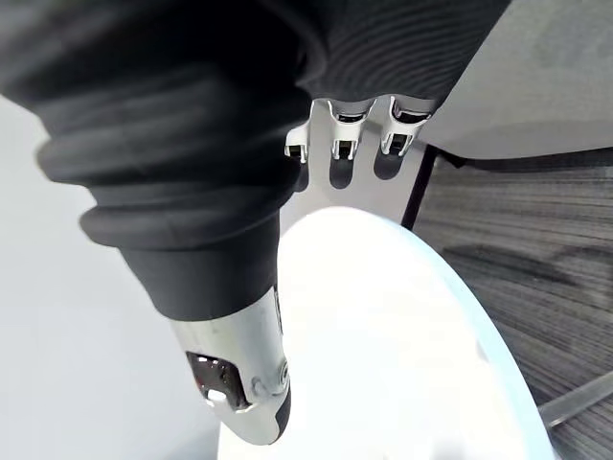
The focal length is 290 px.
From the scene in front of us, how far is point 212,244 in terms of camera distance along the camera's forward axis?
0.058 meters

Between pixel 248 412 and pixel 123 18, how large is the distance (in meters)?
0.090

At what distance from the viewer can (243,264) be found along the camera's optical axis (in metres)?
0.064

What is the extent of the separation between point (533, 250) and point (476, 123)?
1.184ft

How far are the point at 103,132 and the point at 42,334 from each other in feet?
2.328

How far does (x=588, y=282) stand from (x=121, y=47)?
2.278 ft

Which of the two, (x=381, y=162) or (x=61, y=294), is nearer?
(x=381, y=162)

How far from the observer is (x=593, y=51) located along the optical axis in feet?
0.674

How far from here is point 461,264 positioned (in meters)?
0.713

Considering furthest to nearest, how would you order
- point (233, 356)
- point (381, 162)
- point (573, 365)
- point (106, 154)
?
point (573, 365), point (381, 162), point (233, 356), point (106, 154)

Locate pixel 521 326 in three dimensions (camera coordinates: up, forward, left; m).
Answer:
(-0.173, 0.579, -0.446)

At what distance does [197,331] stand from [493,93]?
357mm

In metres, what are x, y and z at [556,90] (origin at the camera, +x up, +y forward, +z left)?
(0.137, 0.261, -0.236)

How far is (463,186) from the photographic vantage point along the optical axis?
2.434 ft

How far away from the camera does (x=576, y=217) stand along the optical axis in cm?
52.4

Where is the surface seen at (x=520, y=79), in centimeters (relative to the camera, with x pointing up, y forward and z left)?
(14.5, 25.9, -19.9)

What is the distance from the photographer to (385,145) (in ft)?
0.518

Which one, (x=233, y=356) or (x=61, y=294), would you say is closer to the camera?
(x=233, y=356)

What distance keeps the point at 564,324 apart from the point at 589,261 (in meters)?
0.119

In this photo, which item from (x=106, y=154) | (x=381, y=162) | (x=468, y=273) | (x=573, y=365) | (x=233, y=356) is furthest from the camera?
(x=468, y=273)

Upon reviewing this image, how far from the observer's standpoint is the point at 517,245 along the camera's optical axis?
0.606 meters

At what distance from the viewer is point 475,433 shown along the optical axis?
0.111m
